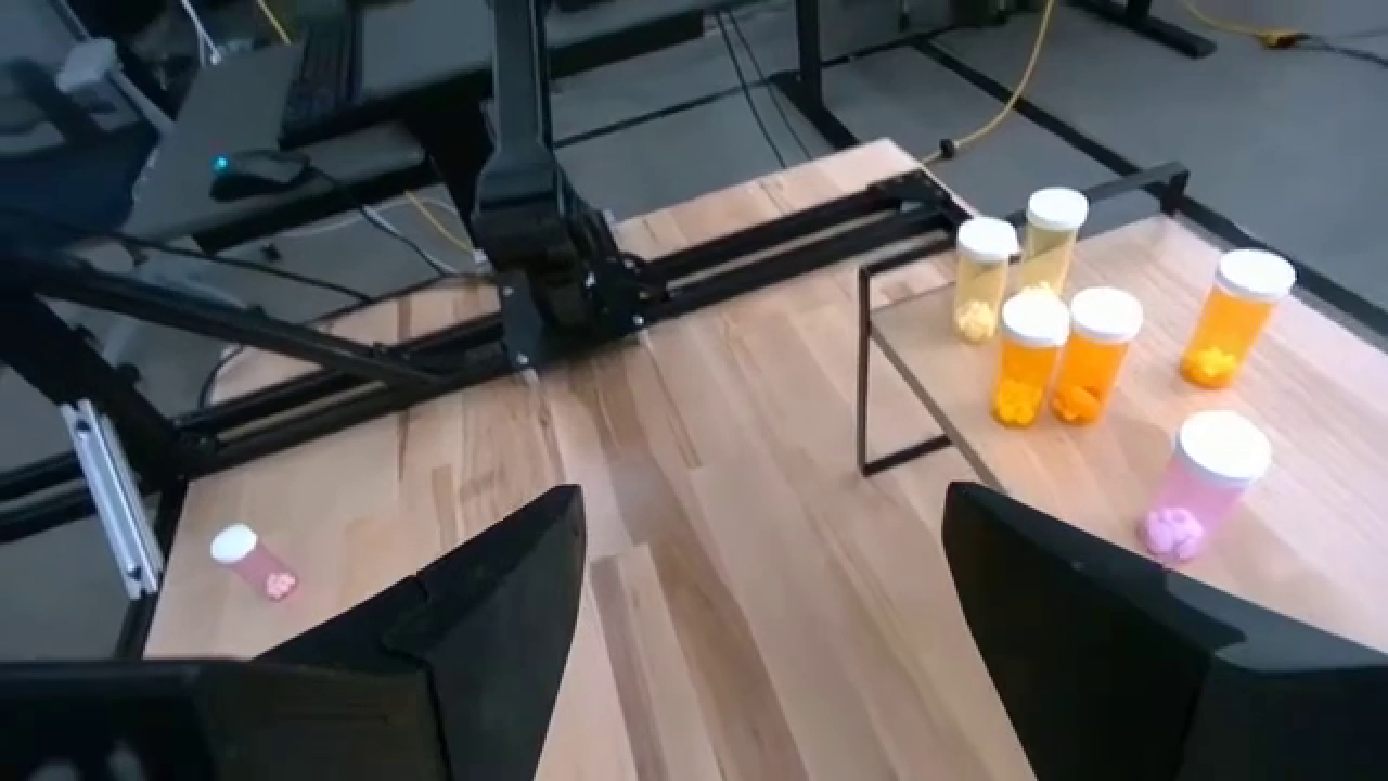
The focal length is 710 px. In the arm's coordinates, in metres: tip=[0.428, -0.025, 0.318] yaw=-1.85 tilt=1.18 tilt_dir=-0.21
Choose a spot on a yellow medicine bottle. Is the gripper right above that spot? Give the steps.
Yellow medicine bottle: pixel (1254, 274)
Spot straight below the gripper: below the image
Error right in the image ≈ 0.201 m
Error up in the image ≈ 0.179 m
Image right, in the arm's axes = (cos(yaw), sin(yaw)) = (cos(-1.85), sin(-1.85)) = (-0.276, -0.961)
Image up, in the arm's axes = (-sin(yaw), cos(yaw)) = (0.961, -0.276)
Move = error right · image right + error up · image up = 0.201 · (-0.276, -0.961) + 0.179 · (0.961, -0.276) = (0.117, -0.243) m
Goal = tip + move = (0.428, -0.025) + (0.117, -0.243) = (0.545, -0.268) m
Distance to move = √(0.117² + (-0.243)²) = 0.270 m
Lined up (within 0.02 m)? 0.270 ≥ 0.02, so no
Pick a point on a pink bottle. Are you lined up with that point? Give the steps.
Pink bottle: pixel (1222, 456)
Spot straight below the gripper: below the image
Error right in the image ≈ 0.145 m
Error up in the image ≈ 0.090 m
Image right, in the arm's axes = (cos(yaw), sin(yaw)) = (cos(-1.85), sin(-1.85)) = (-0.276, -0.961)
Image up, in the arm's axes = (-sin(yaw), cos(yaw)) = (0.961, -0.276)
Move = error right · image right + error up · image up = 0.145 · (-0.276, -0.961) + 0.090 · (0.961, -0.276) = (0.046, -0.164) m
Goal = tip + move = (0.428, -0.025) + (0.046, -0.164) = (0.474, -0.189) m
Distance to move = √(0.046² + (-0.164)²) = 0.170 m
Lined up (within 0.02 m)? 0.170 ≥ 0.02, so no
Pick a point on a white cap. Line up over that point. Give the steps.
White cap: pixel (1057, 205)
Spot straight below the gripper: below the image
Error right in the image ≈ 0.145 m
Error up in the image ≈ 0.251 m
Image right, in the arm's axes = (cos(yaw), sin(yaw)) = (cos(-1.85), sin(-1.85)) = (-0.276, -0.961)
Image up, in the arm's axes = (-sin(yaw), cos(yaw)) = (0.961, -0.276)
Move = error right · image right + error up · image up = 0.145 · (-0.276, -0.961) + 0.251 · (0.961, -0.276) = (0.201, -0.209) m
Goal = tip + move = (0.428, -0.025) + (0.201, -0.209) = (0.629, -0.234) m
Distance to move = √(0.201² + (-0.209)²) = 0.290 m
Lined up to begin with (within 0.02 m)? 0.290 ≥ 0.02, so no
